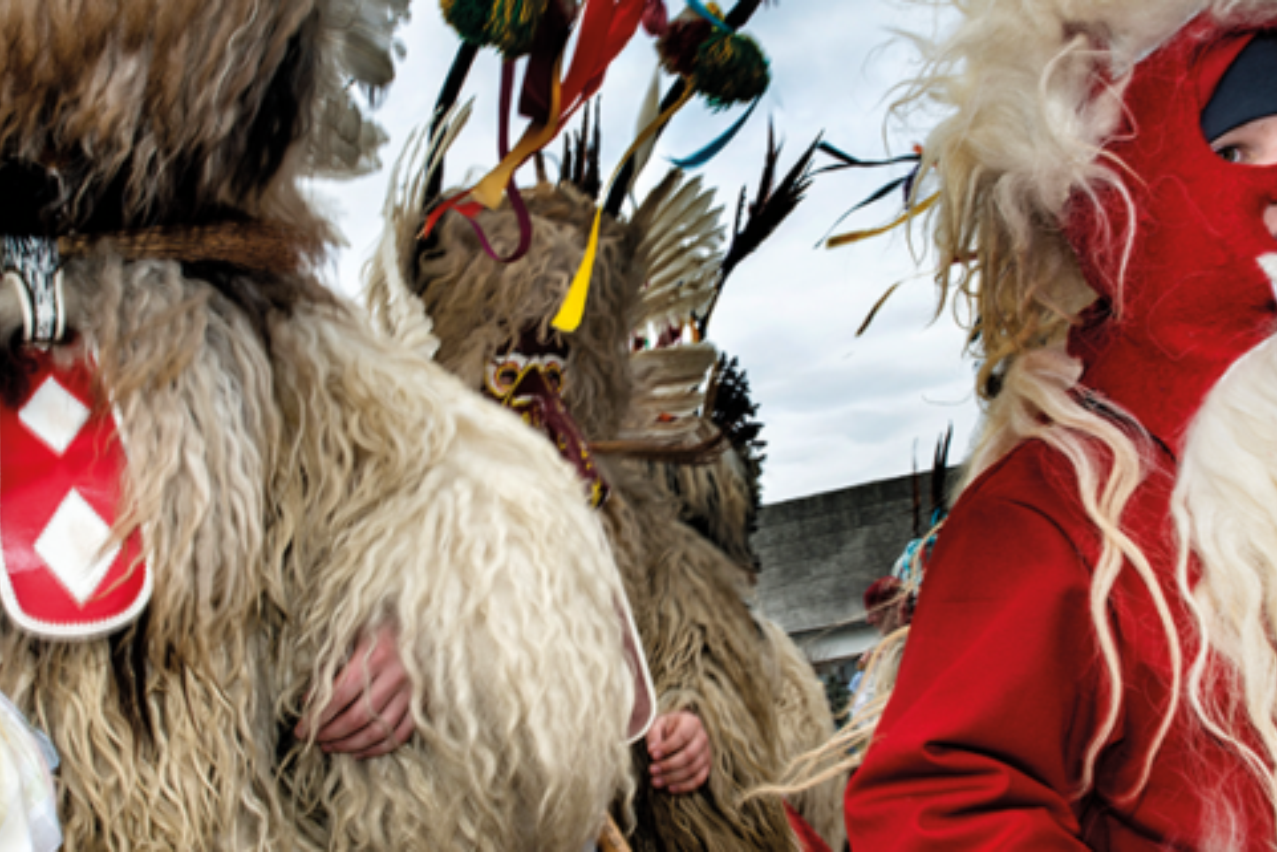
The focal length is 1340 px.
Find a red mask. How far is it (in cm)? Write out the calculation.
Location: (1193, 229)
Edge pixels: (1134, 415), (1267, 22)
Apparent size = sqrt((1267 - 1134)^2 + (415 - 22)^2) = 415 px
Physical size: about 30.0 cm
Distance = focal length * physical size / apparent size = 1340 * 30.0 / 415 = 96.9 cm
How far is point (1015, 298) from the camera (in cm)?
111.7
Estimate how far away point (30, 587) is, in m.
0.88
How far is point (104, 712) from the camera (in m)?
0.90
